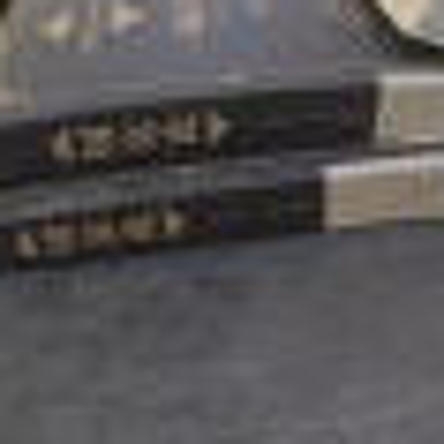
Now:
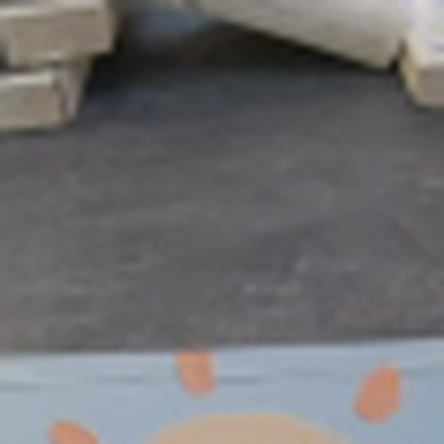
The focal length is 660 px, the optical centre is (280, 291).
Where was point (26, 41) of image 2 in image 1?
[406, 116]
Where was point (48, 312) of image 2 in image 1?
out of view
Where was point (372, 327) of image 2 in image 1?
out of view
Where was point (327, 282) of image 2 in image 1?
out of view
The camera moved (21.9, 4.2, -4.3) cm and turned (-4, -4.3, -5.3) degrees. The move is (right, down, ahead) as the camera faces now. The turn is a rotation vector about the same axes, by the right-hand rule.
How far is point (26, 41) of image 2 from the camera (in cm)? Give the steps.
In image 1: (406, 116)
Lens distortion: too large to triangulate
Depth by eye ~ 31.2 cm
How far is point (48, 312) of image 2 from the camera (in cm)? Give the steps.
In image 1: out of view, so can't triangulate
Depth by eye ~ 25.8 cm
